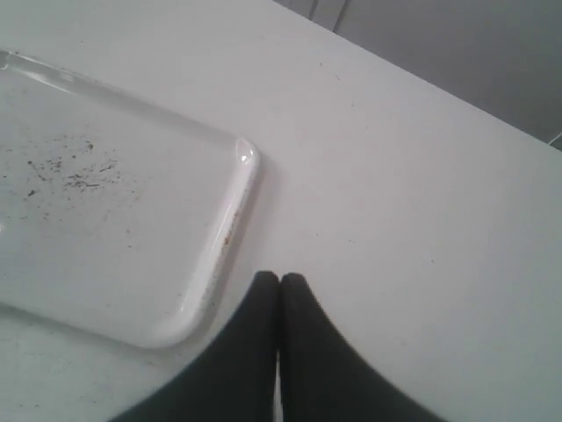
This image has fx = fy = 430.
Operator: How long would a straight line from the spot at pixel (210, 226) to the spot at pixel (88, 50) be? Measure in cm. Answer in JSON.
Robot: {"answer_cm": 22.0}
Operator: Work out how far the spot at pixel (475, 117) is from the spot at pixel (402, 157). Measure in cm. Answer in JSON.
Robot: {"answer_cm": 13.2}
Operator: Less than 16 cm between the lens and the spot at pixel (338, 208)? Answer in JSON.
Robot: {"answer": false}
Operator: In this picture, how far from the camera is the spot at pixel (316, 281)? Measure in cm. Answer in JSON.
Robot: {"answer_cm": 33.6}
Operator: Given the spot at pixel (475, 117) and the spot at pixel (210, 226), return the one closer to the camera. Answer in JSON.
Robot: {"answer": "spot at pixel (210, 226)"}
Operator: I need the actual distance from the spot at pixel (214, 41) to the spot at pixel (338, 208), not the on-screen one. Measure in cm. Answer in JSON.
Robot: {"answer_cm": 23.1}
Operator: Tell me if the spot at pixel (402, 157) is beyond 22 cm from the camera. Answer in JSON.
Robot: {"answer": true}
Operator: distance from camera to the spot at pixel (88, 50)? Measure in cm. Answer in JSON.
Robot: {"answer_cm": 41.6}
